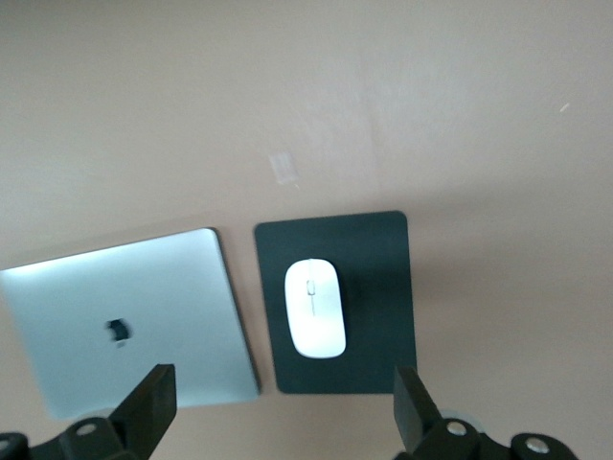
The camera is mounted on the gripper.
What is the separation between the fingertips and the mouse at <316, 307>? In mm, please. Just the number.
235
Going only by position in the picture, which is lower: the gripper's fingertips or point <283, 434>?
point <283, 434>
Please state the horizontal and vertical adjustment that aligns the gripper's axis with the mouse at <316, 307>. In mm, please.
17 right, then 36 down
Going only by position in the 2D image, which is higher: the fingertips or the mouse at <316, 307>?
the mouse at <316, 307>
